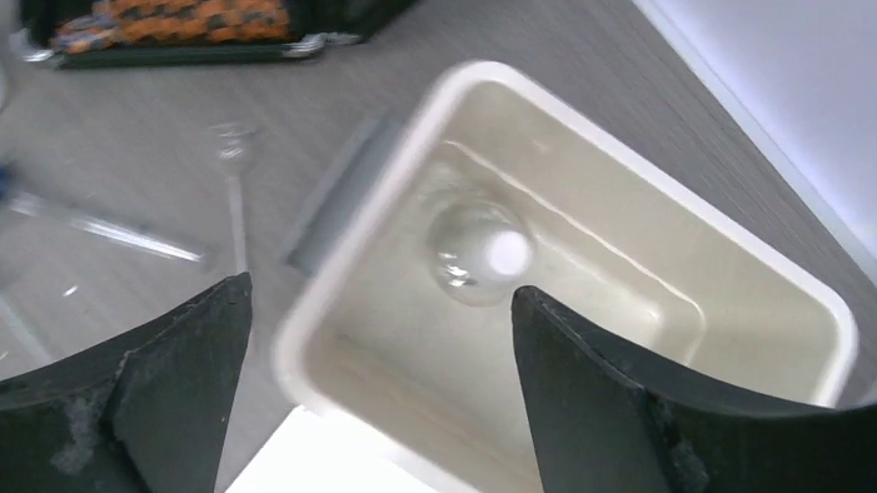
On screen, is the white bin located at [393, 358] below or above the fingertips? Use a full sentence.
The white bin located at [393, 358] appears below the fingertips in the picture.
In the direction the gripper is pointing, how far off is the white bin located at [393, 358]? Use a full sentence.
The axial distance from the jaws to the white bin located at [393, 358] is 108mm.
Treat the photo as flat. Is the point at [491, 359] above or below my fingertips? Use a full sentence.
In the photo, the point at [491, 359] is below the fingertips.
